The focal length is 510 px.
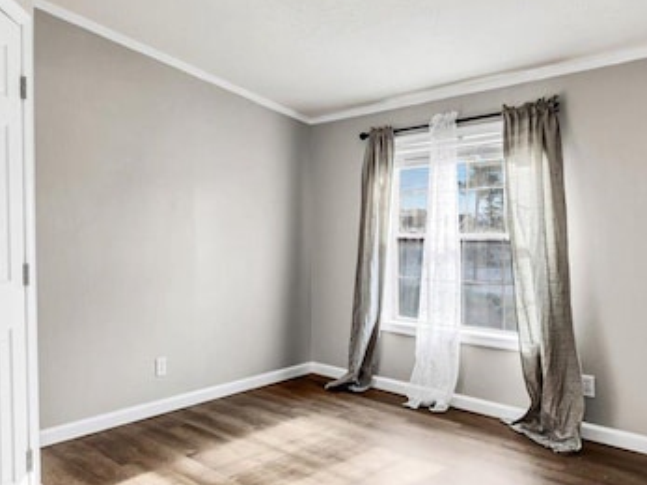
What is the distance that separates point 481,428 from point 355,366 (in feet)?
3.81

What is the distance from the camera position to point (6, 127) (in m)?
1.99

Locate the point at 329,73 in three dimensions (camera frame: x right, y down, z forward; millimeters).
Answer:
(20, -1275, 3826)

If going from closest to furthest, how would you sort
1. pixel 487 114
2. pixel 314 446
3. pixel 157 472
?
pixel 157 472, pixel 314 446, pixel 487 114

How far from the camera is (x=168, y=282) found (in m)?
3.67

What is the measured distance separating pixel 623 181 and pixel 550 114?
61 centimetres

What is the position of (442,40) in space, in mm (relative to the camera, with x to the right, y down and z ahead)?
(714, -1255, 3225)

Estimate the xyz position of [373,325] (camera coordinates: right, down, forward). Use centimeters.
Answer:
(40, 70, 445)

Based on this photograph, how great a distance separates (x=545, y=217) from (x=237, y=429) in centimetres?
248

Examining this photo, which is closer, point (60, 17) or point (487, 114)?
point (60, 17)

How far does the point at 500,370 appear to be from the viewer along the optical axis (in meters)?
3.88

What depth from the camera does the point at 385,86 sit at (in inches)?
161

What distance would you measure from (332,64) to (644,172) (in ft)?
6.80

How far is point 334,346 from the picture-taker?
482 cm

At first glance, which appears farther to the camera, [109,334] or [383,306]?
[383,306]

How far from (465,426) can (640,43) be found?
8.69 feet

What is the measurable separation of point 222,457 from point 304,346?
2.04 meters

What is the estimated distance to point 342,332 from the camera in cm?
476

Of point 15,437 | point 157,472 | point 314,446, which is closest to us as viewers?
point 15,437

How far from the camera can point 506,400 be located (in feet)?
12.6

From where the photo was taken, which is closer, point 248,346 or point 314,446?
point 314,446

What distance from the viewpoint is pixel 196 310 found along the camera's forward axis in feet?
12.8

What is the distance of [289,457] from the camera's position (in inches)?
119
